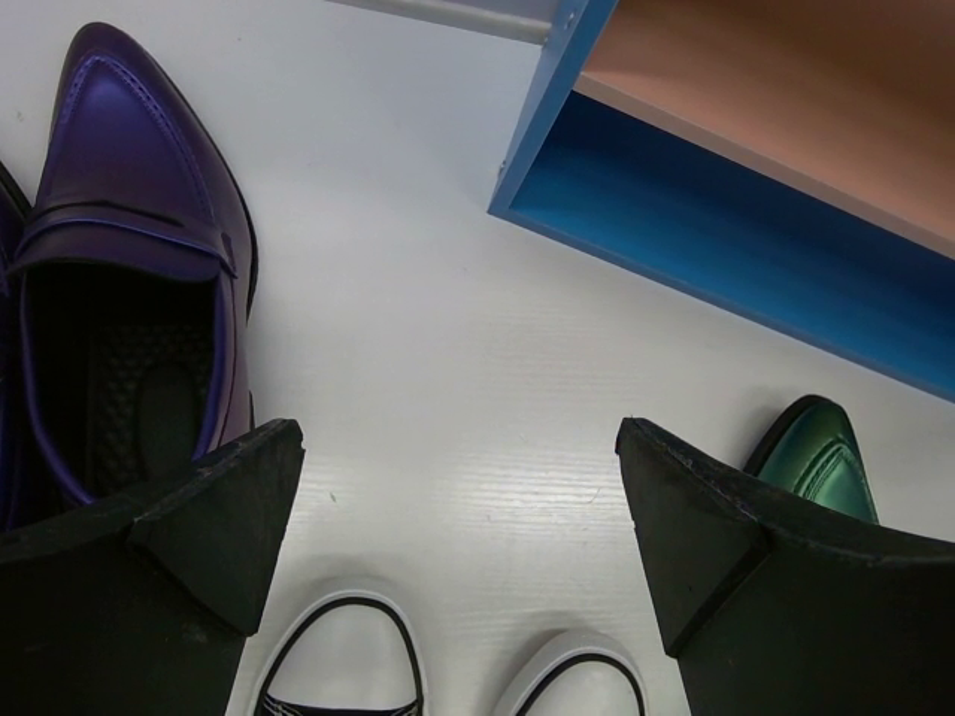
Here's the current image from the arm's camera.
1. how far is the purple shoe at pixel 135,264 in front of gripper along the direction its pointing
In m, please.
0.114 m.
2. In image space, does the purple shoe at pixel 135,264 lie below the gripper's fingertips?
No.
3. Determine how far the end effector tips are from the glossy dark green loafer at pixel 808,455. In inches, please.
11.9 in.
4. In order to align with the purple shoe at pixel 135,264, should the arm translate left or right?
Left.
